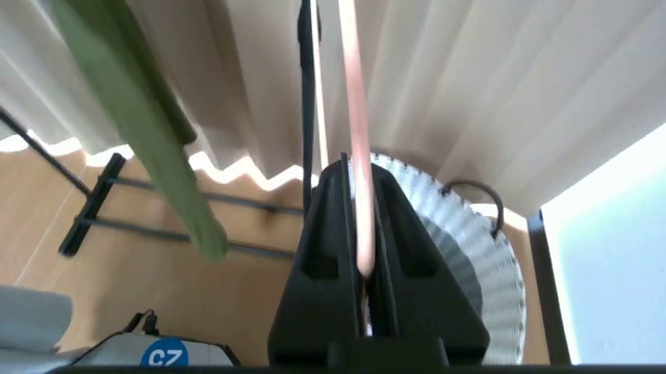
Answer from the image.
Operator: Which one is more in the foreground, the spot at pixel (274,92) or the spot at pixel (114,176)?
a: the spot at pixel (274,92) b: the spot at pixel (114,176)
Robot: a
Operator: What's the distance from my viewpoint to the spot at pixel (290,48)?
a: 69.1 centimeters b: 31.2 centimeters c: 46.5 centimeters d: 102.8 centimeters
Robot: a
Operator: What depth does the camera see the spot at pixel (251,260) at?
a: 108.7 centimeters b: 62.3 centimeters
Robot: a
Operator: distance from camera to the spot at pixel (249,180)?
a: 77.1 centimeters b: 49.7 centimeters c: 119.6 centimeters
Robot: c
Operator: From where this photo was taken, how far away is the spot at pixel (73,225)?
a: 55.0 centimeters b: 107.1 centimeters
Robot: b
Operator: Depth reading at the spot at pixel (83,180)?
a: 167.1 centimeters b: 76.2 centimeters c: 112.8 centimeters
Robot: c
